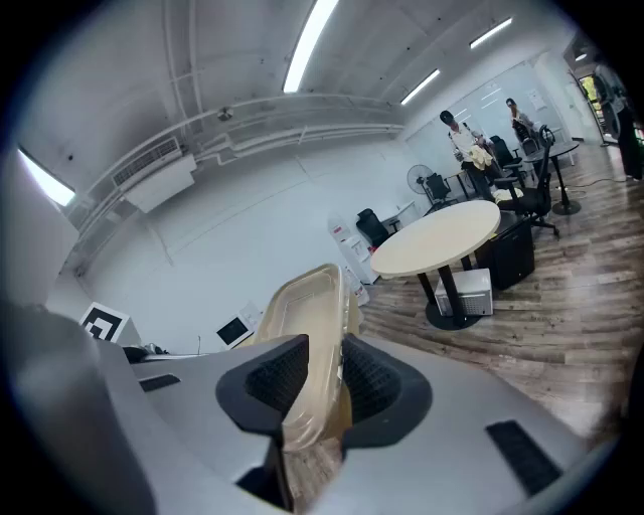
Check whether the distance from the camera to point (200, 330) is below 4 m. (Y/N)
Y

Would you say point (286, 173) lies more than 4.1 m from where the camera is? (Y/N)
N

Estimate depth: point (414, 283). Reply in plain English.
Looks like 1.88 m.

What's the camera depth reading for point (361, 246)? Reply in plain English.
About 2.69 m from the camera.

